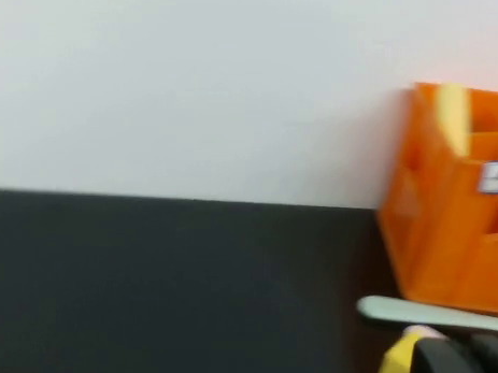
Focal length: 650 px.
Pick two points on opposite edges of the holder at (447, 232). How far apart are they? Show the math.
True size ≈ 18.7 cm
Edges: (466, 87), (466, 310)
Size in the image = 310 − 87 = 223 px
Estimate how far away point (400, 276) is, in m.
0.52
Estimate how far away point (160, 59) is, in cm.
51.7
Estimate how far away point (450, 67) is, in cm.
53.6
